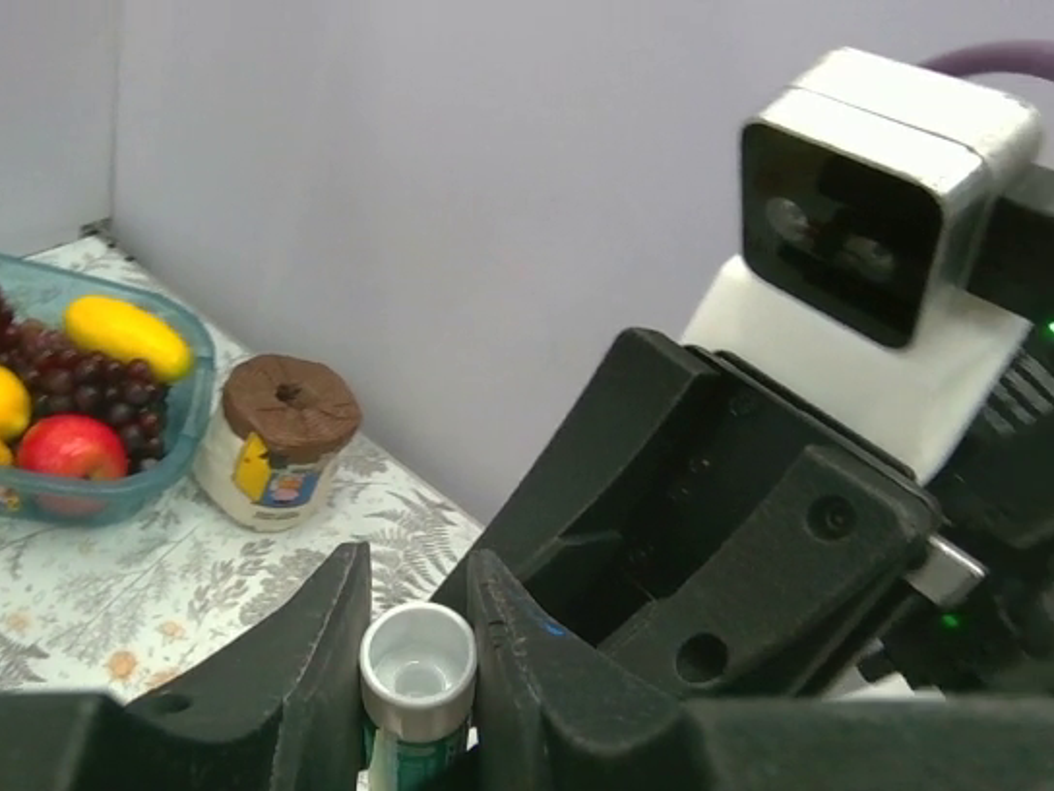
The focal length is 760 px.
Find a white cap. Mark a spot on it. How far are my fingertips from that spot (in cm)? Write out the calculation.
Where the fingertips would meet: at (419, 564), depth: about 14.9 cm
White cap: at (417, 650), depth: about 12.4 cm
Forward = object depth - fingertip depth = 12.4 - 14.9 = -2.5 cm
Right of the fingertips: about 0.0 cm
Down from the fingertips: about 1.1 cm
Straight-line distance = sqrt(forward^2 + right^2 + down^2) = sqrt((-2.5)^2 + 0.0^2 + 1.1^2) = 2.7 cm
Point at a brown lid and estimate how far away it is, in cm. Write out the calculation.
Pixel: (293, 402)
Opposite edges: (231, 376), (353, 435)
Apparent size = sqrt((353 - 231)^2 + (435 - 376)^2) = 136 px
True size: about 11.0 cm
Distance from the camera = focal length * true size / apparent size = 760 * 11.0 / 136 = 61.5 cm
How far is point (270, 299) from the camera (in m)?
0.823
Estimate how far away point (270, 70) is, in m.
0.689
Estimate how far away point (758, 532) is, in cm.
13.5
